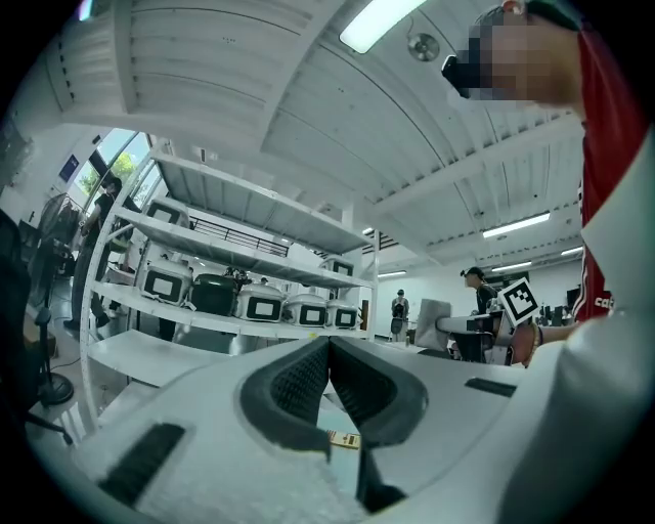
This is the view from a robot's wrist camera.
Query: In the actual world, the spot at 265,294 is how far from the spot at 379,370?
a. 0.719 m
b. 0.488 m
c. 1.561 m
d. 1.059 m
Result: d. 1.059 m
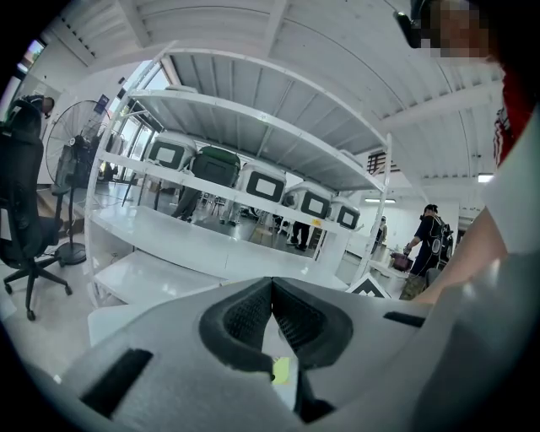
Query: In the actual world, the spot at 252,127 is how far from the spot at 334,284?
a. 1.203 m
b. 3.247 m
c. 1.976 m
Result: a. 1.203 m
